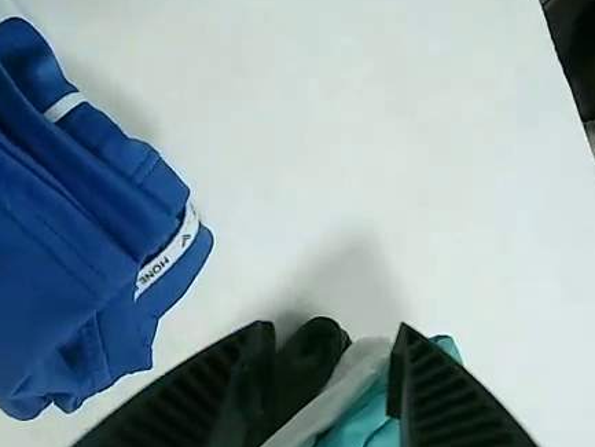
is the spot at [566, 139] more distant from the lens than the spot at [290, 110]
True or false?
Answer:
True
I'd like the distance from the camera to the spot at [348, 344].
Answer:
28.7 centimetres
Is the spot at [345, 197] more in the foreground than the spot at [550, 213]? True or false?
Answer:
True
